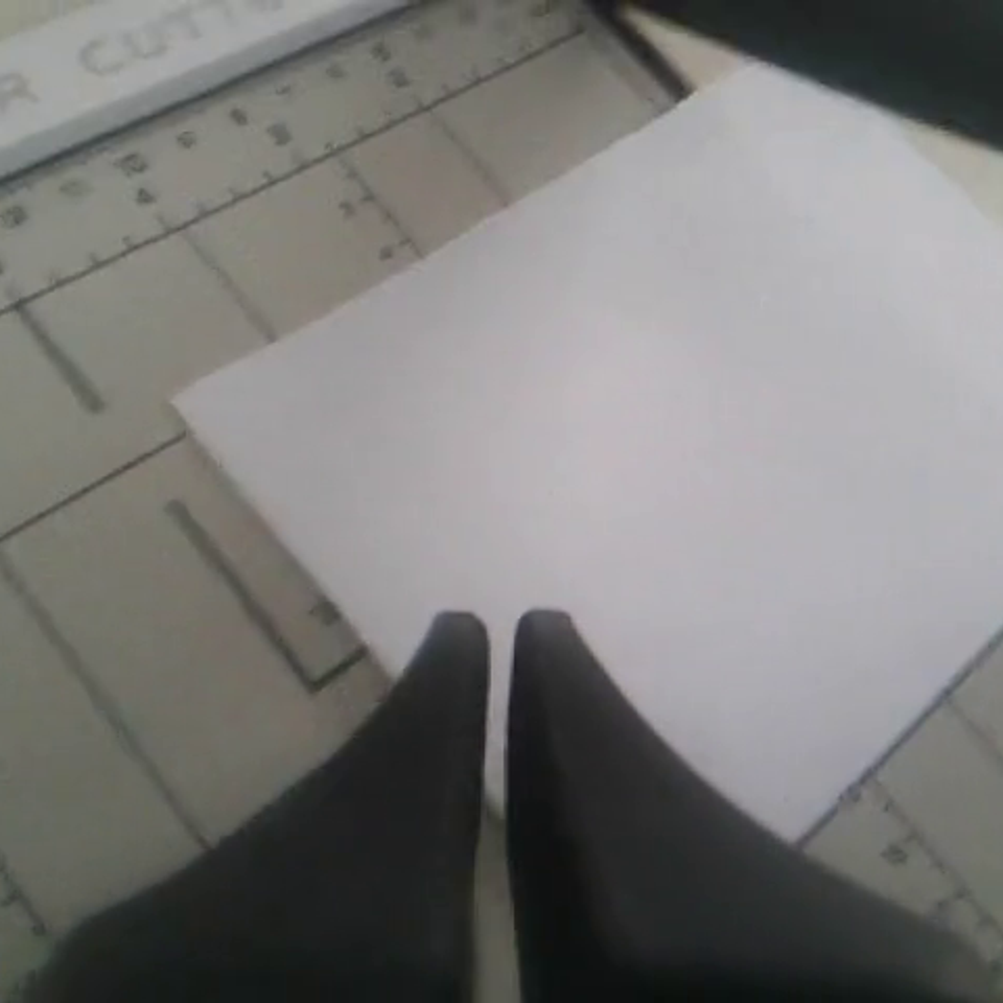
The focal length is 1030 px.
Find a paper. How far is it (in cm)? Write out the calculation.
Pixel: (740, 402)
Edge pixels: (511, 212), (922, 710)
Size in the image = sqrt((922 - 511)**2 + (710 - 212)**2) = 646 px
Physical size ~ 10.6 cm
Depth = focal length * physical size / size in the image = 1030 * 10.6 / 646 = 16.9 cm
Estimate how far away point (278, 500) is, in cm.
15.1
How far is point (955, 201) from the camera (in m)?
0.206
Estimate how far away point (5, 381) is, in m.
0.149
